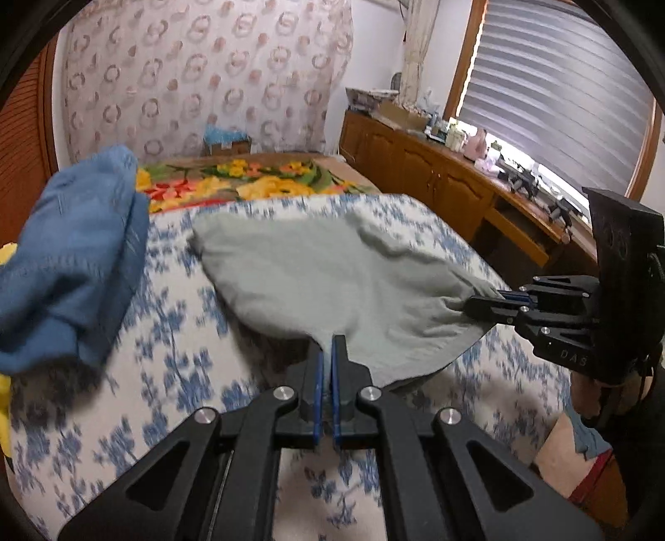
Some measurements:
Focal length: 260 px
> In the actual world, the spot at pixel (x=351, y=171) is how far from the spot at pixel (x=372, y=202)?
101.2 cm
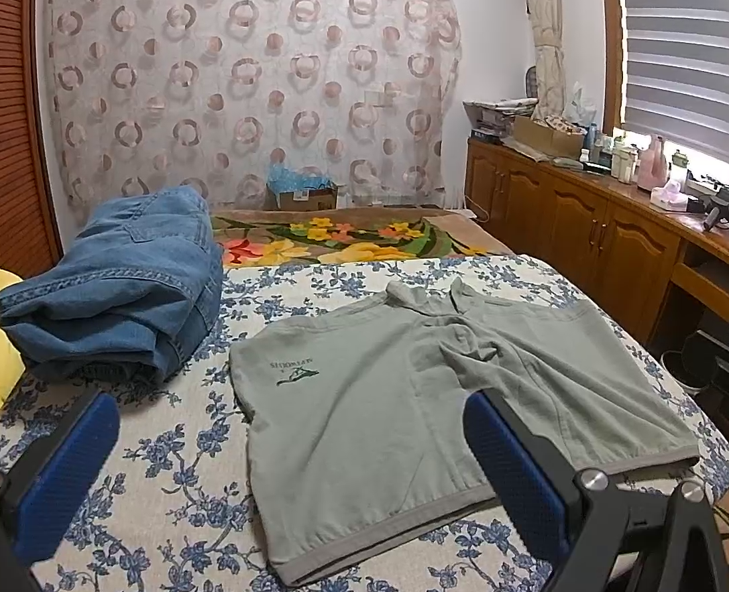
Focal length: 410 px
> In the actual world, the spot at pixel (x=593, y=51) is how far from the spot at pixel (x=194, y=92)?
212.1 cm
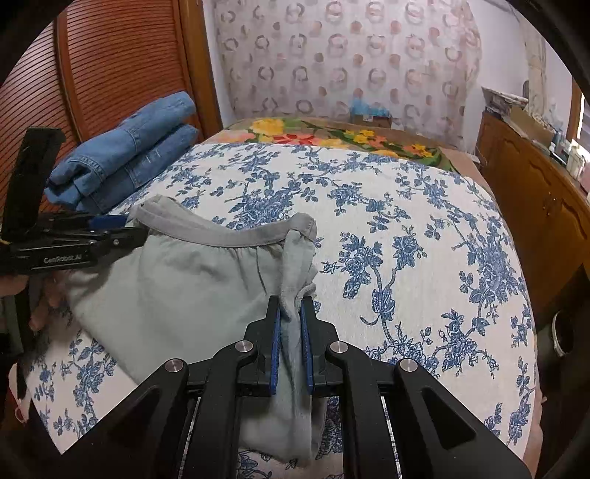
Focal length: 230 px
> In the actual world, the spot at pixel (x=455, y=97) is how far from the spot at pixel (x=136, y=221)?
212.3 cm
